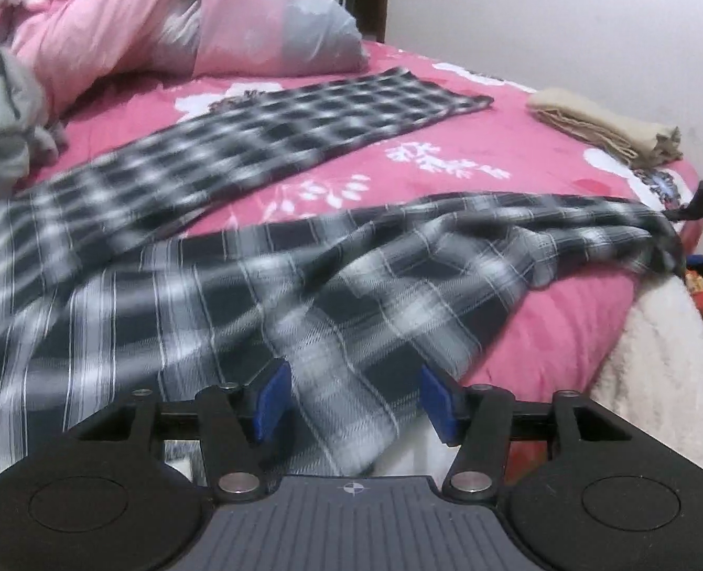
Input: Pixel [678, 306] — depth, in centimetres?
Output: The camera is separated from pixel [678, 306] by 26 centimetres.
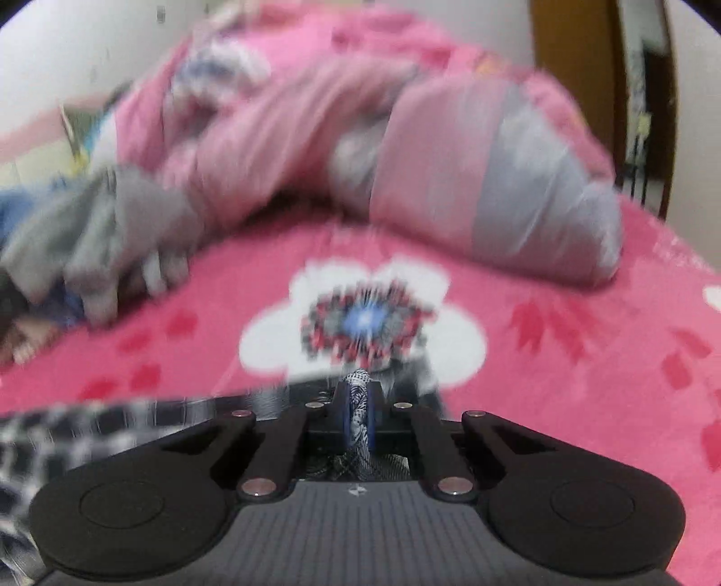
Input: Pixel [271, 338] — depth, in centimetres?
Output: The camera is separated from pixel [271, 338] by 31 centimetres.
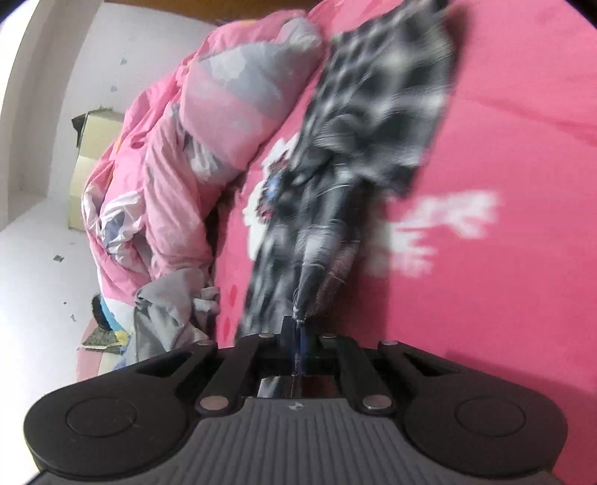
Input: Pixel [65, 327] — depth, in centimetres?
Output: The camera is separated from pixel [65, 327] by 120 centimetres.
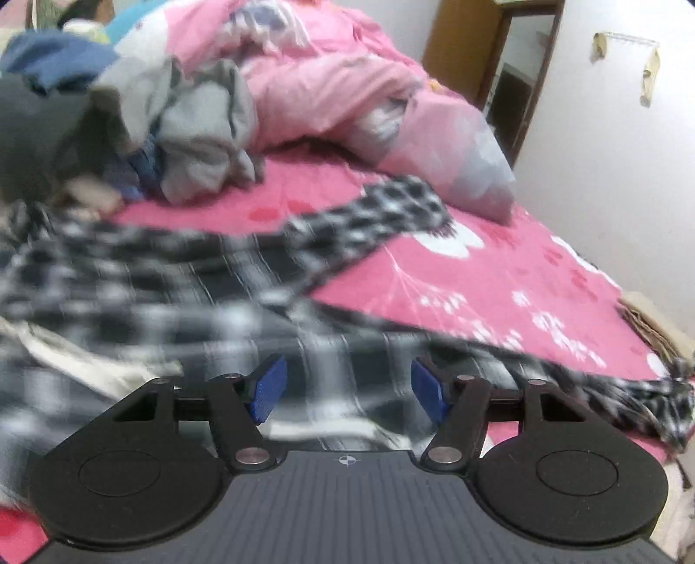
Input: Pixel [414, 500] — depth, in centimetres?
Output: The camera is separated from pixel [414, 500] by 5 centimetres.
